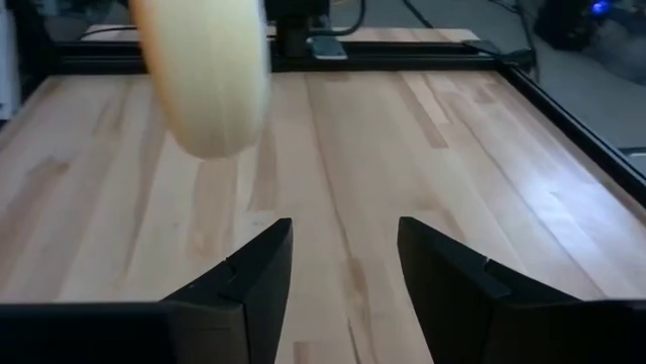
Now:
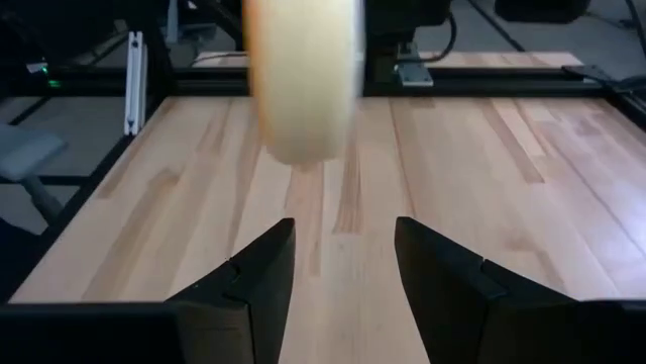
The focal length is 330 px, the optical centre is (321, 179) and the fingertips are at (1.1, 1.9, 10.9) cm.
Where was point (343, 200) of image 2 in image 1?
[258, 178]
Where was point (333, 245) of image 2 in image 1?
[247, 222]
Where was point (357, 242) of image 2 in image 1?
[273, 217]
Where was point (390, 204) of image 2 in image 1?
[306, 178]
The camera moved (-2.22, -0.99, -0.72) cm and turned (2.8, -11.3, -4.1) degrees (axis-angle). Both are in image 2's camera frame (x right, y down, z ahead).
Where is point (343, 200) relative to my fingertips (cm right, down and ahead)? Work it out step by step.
Match in image 1: (258, 178)
Lens distortion: small
With the camera's turn undone = (258, 178) rotated by (-2.8, 11.3, 4.1) degrees = (323, 192)
Parallax in x = 323 − 343 = -20 px
Pixels from centre = 323 − 321 = 2 px
Depth = (focal length × move right − pixels from centre × move ahead) / parallax = (330 × (-2.22) − 2 × (-0.72)) / (-20) = (-732.6 − (-1.44)) / (-20) = -731.16 / (-20) = 36.6 cm
Right of the camera = (x − centre x) × depth / focal length = (343 − 321) × 36.6 / 330 = 2.4 cm
Down from the camera = (y − centre y) × depth / focal length = (200 − 179) × 36.6 / 330 = 2.3 cm
Offset = (right, down, depth) − fingertips = (2.4, 2.3, 36.6) − (1.1, 1.9, 10.9) = (1.3, 0.4, 25.7) cm
Would the fingertips close on that exact spot? no
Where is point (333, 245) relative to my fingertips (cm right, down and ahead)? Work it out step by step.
Match in image 1: (247, 222)
Lens distortion: small
With the camera's turn undone = (247, 222) rotated by (-2.8, 11.3, 4.1) degrees = (310, 234)
Parallax in x = 310 − 333 = -23 px
Pixels from centre = 310 − 321 = -11 px
Depth = (focal length × move right − pixels from centre × move ahead) / parallax = (330 × (-2.22) − (-11) × (-0.72)) / (-23) = (-732.6 − 7.92) / (-23) = -740.52 / (-23) = 32.2 cm
Right of the camera = (x − centre x) × depth / focal length = (333 − 321) × 32.2 / 330 = 1.2 cm
Down from the camera = (y − centre y) × depth / focal length = (245 − 179) × 32.2 / 330 = 6.4 cm
Offset = (right, down, depth) − fingertips = (1.2, 6.4, 32.2) − (1.1, 1.9, 10.9) = (0.1, 4.5, 21.3) cm
Would the fingertips close on that exact spot? no
